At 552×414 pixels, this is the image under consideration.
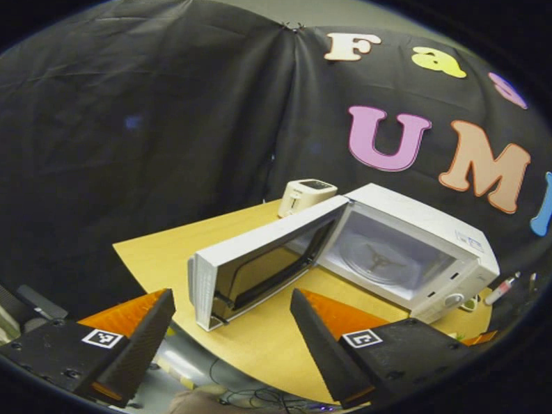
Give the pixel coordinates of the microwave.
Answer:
(401, 251)

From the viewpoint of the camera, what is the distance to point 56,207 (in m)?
0.39

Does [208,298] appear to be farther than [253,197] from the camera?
No

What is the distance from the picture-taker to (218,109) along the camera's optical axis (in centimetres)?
68.4

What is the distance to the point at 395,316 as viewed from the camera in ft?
1.35

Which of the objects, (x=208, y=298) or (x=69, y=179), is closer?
(x=208, y=298)

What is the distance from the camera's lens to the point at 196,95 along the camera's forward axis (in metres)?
0.60

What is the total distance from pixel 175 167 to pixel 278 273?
20.32 inches

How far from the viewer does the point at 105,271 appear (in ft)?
1.93

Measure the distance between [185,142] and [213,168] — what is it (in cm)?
16.3

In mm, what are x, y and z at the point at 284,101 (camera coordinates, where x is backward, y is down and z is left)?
(-880, -526, -56)

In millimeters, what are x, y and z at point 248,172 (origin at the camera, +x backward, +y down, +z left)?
(-931, -169, 115)

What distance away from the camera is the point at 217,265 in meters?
0.22

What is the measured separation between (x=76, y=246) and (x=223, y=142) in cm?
66.0

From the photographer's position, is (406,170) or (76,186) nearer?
(76,186)

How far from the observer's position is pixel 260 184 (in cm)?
103.4

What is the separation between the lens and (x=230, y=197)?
92.2cm

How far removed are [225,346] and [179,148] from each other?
63.9 centimetres
